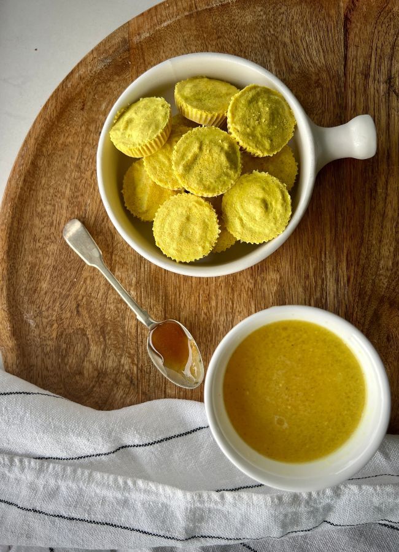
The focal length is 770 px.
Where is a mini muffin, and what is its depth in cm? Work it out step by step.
Position in the image: (206, 161)
Edges: (191, 130), (221, 193)
Span in pixels = √((221 − 191)² + (193 − 130)²) = 70 px
Physical span ≈ 4.2 cm
Distance = focal length × physical span / span in pixels = 770 × 4.2 / 70 = 46.2 cm
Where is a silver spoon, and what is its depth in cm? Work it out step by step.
Position in the image: (97, 261)
Edges: (66, 223), (199, 384)
Span in pixels = √((199 − 66)² + (384 − 223)²) = 209 px
Physical span ≈ 13.9 cm
Distance = focal length × physical span / span in pixels = 770 × 13.9 / 209 = 51.2 cm
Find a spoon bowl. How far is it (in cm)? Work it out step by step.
Position in the image: (190, 364)
Edges: (151, 327), (198, 384)
Span in pixels = √((198 − 151)² + (384 − 327)²) = 74 px
Physical span ≈ 5.0 cm
Distance = focal length × physical span / span in pixels = 770 × 5.0 / 74 = 52.0 cm
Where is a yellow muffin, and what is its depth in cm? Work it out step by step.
Position in the image: (260, 120)
Edges: (242, 90), (278, 151)
Span in pixels = √((278 − 242)² + (151 − 90)²) = 71 px
Physical span ≈ 4.3 cm
Distance = focal length × physical span / span in pixels = 770 × 4.3 / 71 = 46.6 cm
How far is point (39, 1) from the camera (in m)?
0.669
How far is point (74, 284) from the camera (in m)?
0.520
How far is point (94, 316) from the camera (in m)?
0.520
